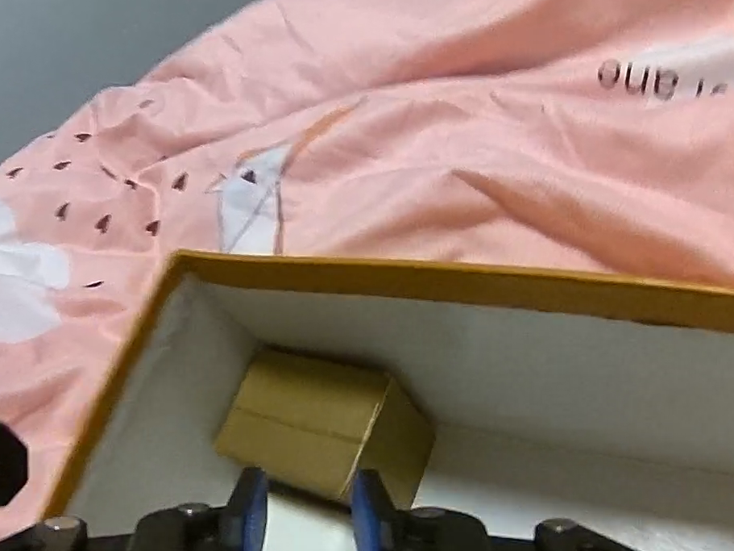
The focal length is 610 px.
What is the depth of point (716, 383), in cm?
12.9
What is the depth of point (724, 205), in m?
0.211
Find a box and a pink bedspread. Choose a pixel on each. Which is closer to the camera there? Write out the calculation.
Box: pixel (313, 420), depth ≈ 20.2 cm
Pink bedspread: pixel (622, 56), depth ≈ 29.4 cm
Depths: 20.2 < 29.4
Closer to the camera: box
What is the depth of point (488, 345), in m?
0.162
